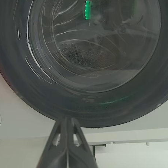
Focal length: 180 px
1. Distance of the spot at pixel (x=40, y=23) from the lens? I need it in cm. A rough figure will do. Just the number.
47
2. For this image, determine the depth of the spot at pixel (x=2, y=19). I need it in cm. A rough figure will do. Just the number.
42
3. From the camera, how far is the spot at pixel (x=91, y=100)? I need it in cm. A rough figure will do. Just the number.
50
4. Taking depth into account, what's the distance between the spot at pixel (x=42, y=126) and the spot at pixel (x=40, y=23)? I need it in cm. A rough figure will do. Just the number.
31
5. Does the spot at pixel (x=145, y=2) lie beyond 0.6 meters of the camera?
no
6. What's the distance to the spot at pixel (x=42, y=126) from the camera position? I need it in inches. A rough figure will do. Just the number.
22
